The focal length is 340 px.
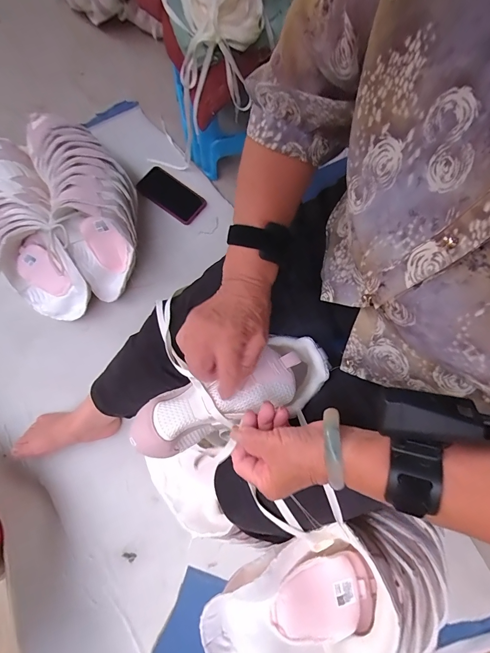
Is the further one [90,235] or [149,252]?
[149,252]

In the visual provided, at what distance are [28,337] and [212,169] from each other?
568mm

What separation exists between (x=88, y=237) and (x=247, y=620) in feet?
2.27

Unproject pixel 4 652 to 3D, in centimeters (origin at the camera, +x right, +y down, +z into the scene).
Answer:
(-44.0, 59.7, 61.7)

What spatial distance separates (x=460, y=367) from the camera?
23.2 cm

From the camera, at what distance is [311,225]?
1.256 ft

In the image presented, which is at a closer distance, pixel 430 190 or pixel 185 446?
pixel 430 190

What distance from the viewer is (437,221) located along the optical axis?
21.3cm

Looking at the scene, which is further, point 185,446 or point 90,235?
point 90,235

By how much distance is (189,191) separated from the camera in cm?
84.2

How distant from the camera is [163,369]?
1.386 ft

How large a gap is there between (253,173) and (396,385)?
251 mm

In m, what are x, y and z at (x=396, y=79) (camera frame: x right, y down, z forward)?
(0.095, -0.155, 0.212)

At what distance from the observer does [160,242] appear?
79.5 centimetres

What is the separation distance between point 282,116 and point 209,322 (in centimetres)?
18.9

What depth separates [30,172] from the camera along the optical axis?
723 mm

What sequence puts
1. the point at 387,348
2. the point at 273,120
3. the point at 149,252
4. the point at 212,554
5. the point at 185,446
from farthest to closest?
the point at 149,252, the point at 212,554, the point at 185,446, the point at 387,348, the point at 273,120

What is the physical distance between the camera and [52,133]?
2.327 feet

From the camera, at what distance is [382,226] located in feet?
0.80

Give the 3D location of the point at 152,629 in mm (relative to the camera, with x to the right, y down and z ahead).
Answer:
(-170, 559, 623)

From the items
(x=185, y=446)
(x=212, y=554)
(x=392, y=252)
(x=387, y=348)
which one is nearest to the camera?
(x=392, y=252)

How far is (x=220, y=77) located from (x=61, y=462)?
78.7 centimetres

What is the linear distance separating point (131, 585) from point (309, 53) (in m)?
0.84
